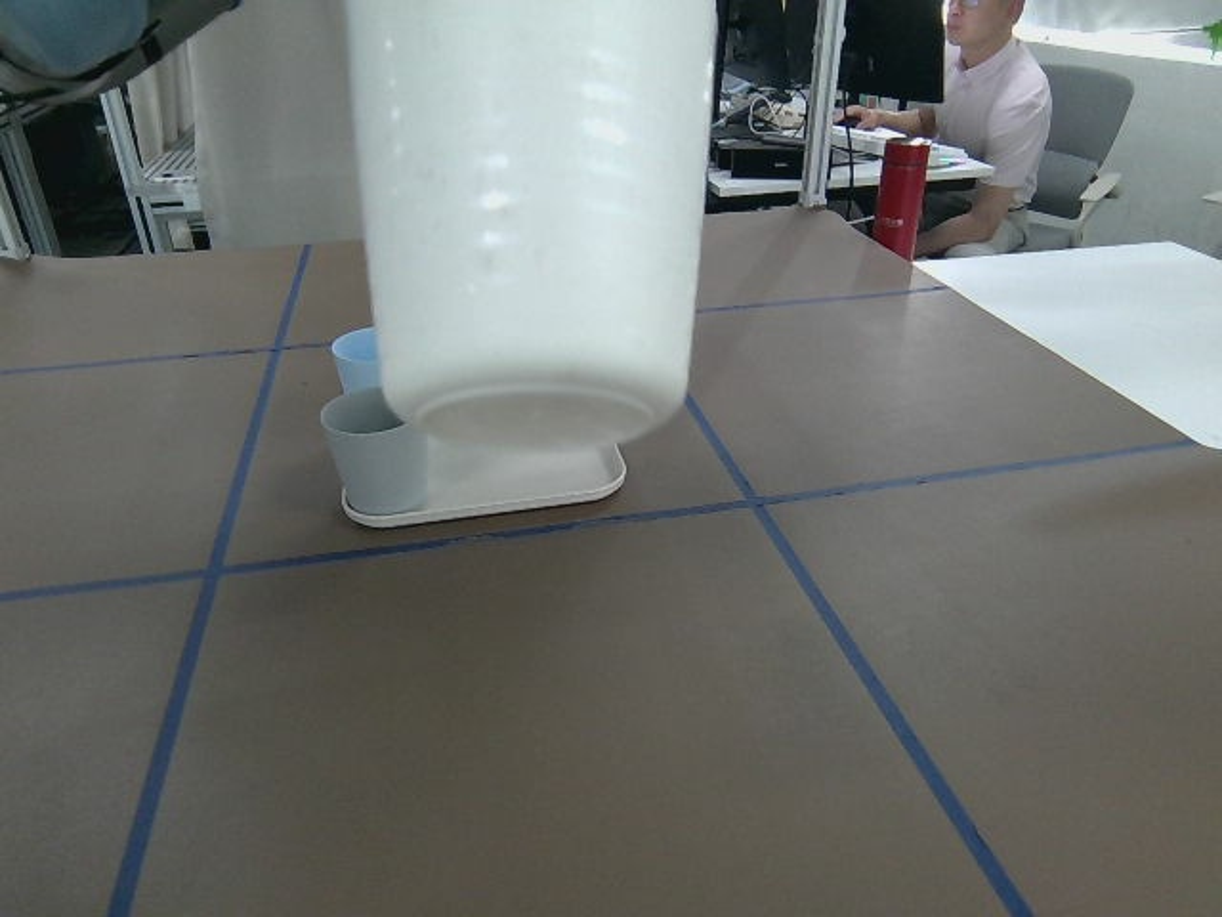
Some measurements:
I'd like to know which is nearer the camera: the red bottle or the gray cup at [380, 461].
The gray cup is nearer.

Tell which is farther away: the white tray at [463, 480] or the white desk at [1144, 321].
Farther: the white desk

